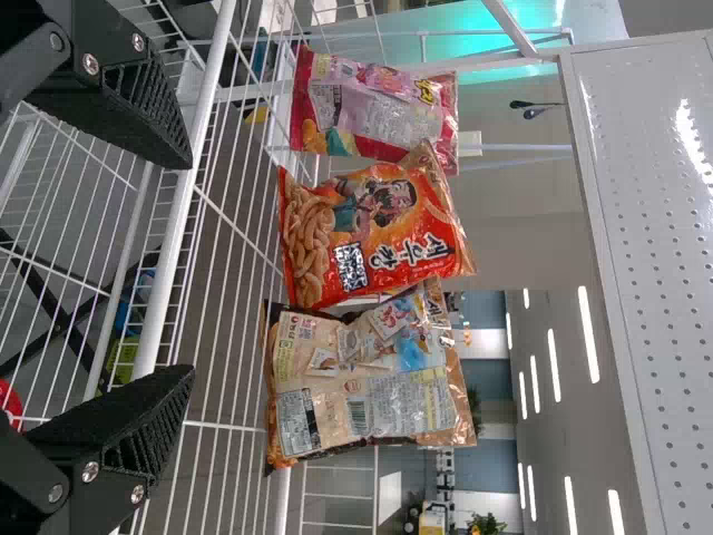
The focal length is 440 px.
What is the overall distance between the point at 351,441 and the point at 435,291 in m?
0.175

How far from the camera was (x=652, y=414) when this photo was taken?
1.360ft

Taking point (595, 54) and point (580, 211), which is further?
point (580, 211)

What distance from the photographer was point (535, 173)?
1677 millimetres

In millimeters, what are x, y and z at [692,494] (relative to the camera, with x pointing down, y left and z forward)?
(204, -293, 386)

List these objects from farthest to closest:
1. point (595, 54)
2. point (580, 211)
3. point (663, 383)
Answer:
point (580, 211)
point (595, 54)
point (663, 383)

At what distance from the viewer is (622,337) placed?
1.464 ft

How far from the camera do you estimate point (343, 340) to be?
447 millimetres

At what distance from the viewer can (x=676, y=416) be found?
0.410m

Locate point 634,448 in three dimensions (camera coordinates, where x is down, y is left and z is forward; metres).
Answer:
(0.172, -0.255, 0.406)

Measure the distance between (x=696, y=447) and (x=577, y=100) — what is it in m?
0.415

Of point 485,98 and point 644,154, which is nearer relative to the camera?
point 644,154

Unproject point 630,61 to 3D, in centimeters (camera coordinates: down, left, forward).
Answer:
(-26.7, -35.2, 57.1)

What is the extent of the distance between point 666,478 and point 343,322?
331mm

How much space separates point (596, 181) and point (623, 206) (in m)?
0.043

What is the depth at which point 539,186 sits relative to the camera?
1652 millimetres

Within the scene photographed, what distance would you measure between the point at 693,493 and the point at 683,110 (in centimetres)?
42.8

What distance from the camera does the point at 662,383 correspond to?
0.423m

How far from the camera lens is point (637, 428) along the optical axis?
1.352 ft

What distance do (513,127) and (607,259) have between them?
1.453 m

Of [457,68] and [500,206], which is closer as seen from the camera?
[457,68]

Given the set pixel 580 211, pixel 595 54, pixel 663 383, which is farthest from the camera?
pixel 580 211

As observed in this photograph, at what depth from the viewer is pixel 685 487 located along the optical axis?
0.389 meters
